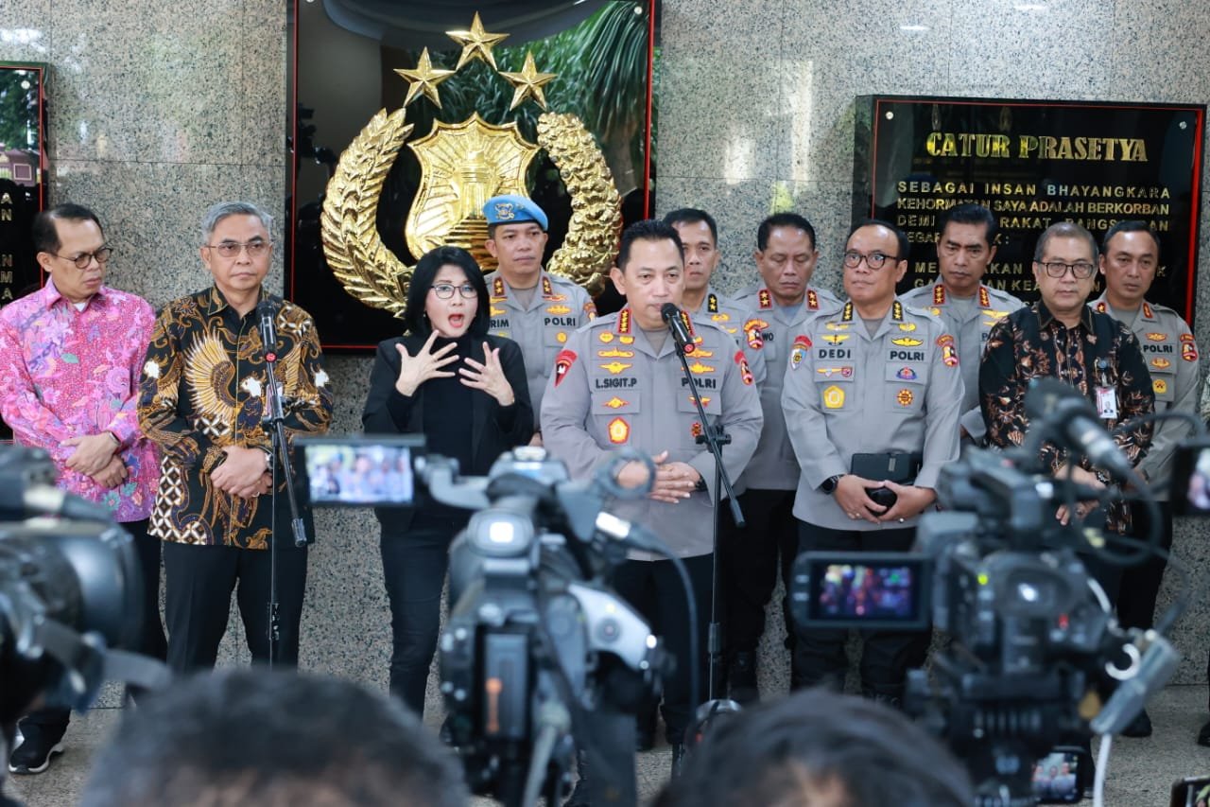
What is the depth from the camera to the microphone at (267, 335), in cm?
362.1
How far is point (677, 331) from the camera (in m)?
3.600
